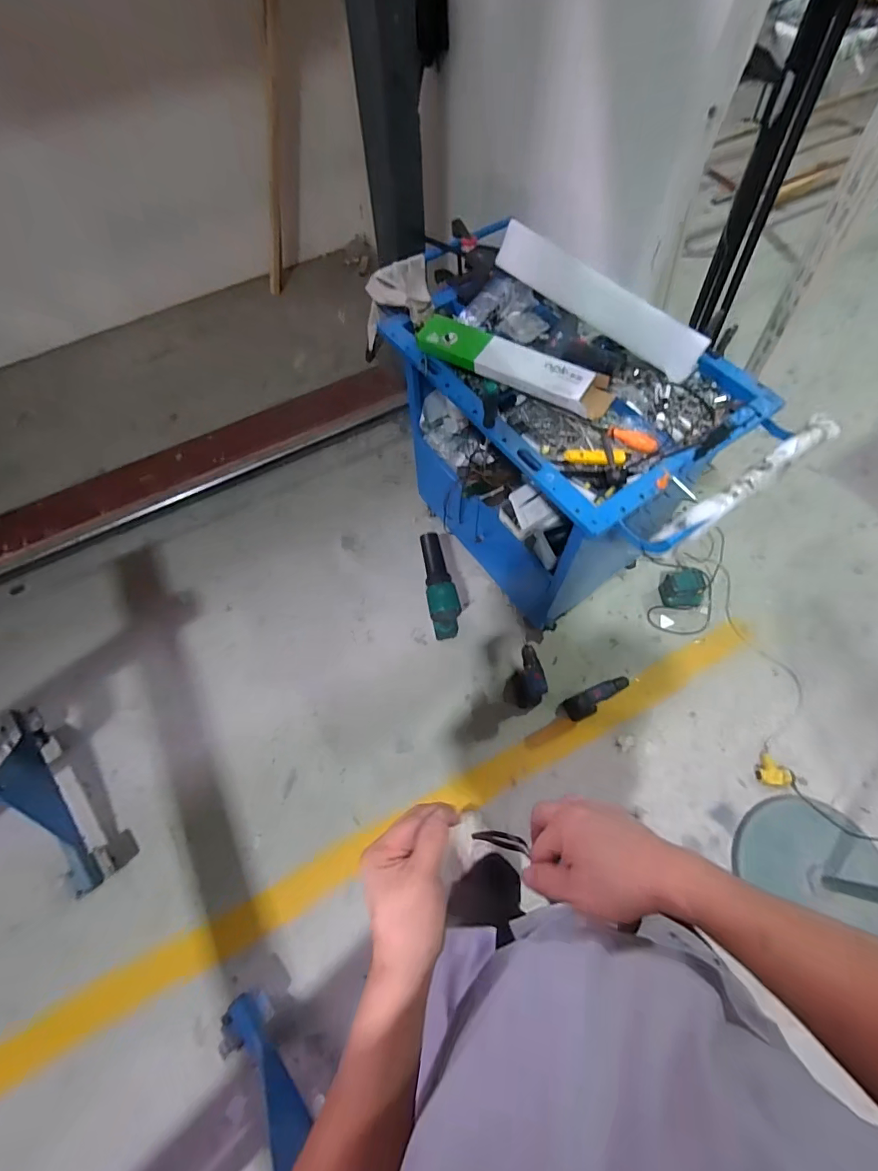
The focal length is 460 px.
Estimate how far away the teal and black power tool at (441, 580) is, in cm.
151.7
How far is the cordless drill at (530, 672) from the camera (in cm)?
142.2
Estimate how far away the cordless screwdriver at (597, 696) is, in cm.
140.5
